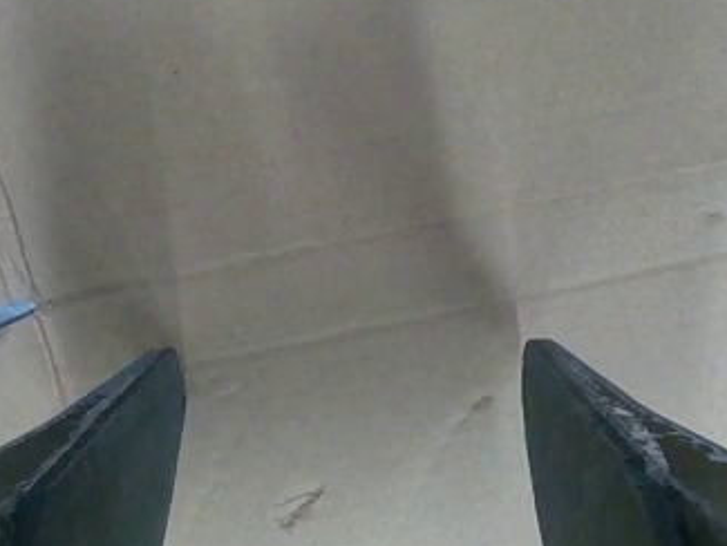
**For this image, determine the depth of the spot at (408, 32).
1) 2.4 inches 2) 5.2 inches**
2)

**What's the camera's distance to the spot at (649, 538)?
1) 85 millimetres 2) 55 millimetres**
1)

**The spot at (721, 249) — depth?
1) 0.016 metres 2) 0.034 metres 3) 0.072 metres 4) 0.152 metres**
4)

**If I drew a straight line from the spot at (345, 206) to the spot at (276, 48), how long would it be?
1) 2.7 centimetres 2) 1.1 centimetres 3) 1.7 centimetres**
1)

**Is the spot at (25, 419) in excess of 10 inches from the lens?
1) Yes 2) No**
2)

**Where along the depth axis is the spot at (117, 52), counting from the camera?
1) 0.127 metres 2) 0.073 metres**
1)

